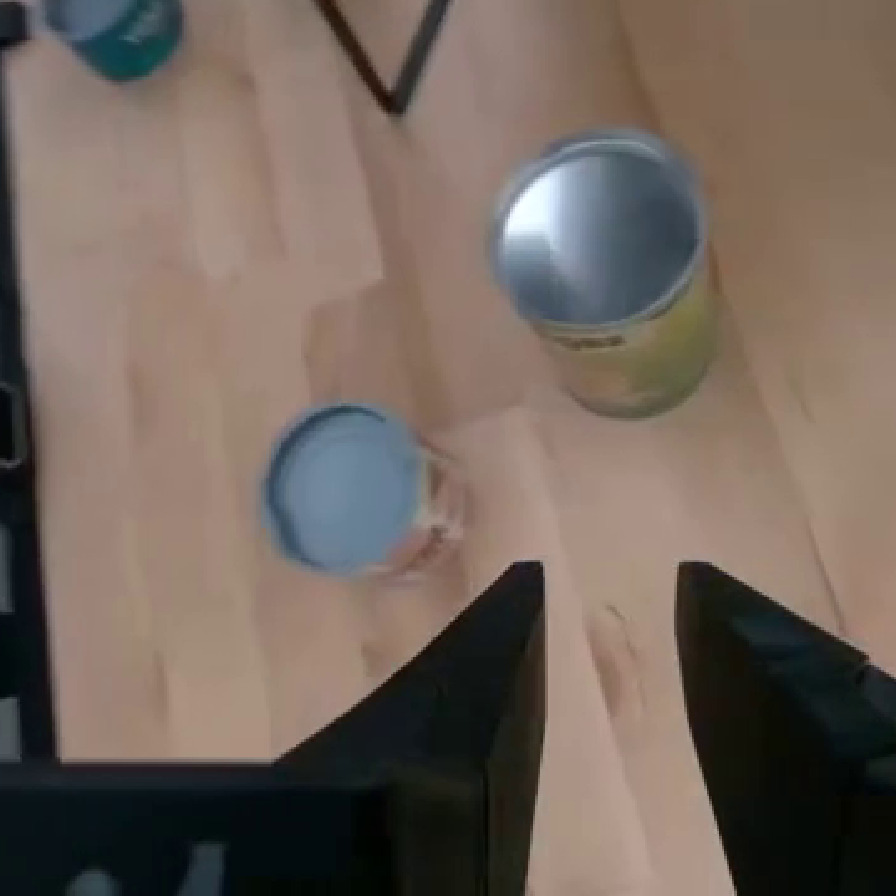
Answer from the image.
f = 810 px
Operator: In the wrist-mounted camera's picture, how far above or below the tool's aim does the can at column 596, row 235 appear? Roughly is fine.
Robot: Up by 3cm
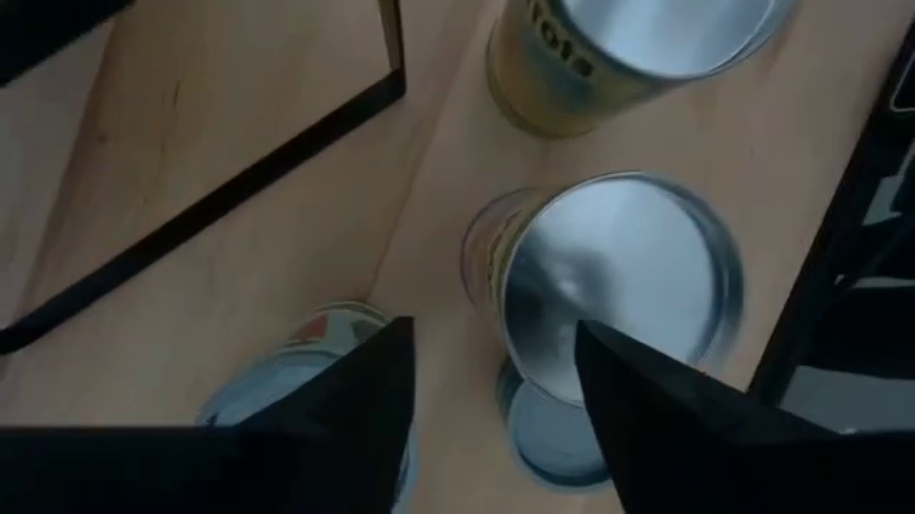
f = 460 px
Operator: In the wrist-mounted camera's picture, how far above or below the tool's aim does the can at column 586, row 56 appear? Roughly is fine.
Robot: Up by 6cm
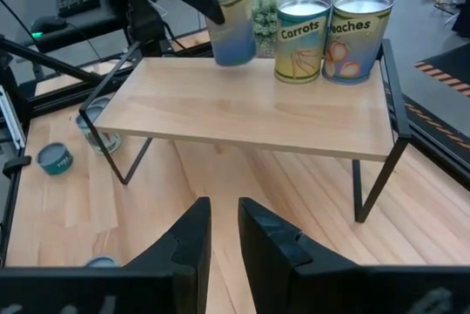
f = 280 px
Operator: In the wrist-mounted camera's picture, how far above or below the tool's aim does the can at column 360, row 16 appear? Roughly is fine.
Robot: Up by 10cm
